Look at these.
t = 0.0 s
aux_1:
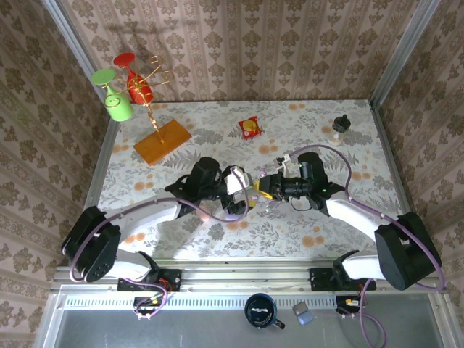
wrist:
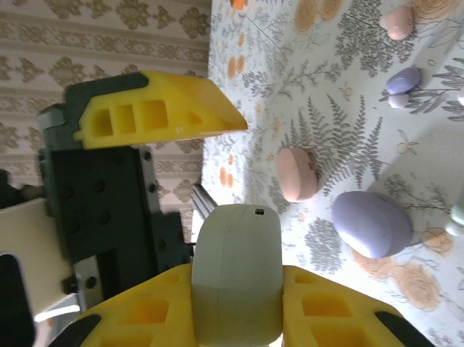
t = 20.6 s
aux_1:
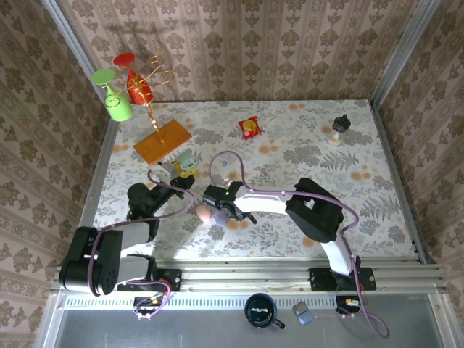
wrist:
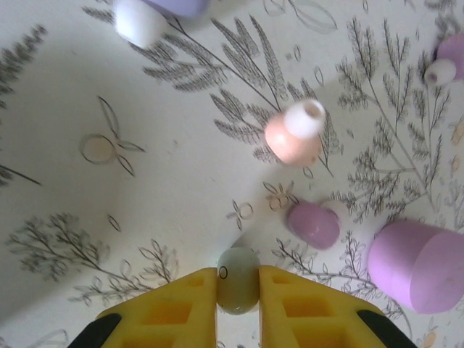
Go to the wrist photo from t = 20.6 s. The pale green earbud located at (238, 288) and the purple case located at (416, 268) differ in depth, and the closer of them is the pale green earbud.
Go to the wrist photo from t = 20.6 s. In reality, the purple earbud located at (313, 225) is 1.9 centimeters wide.
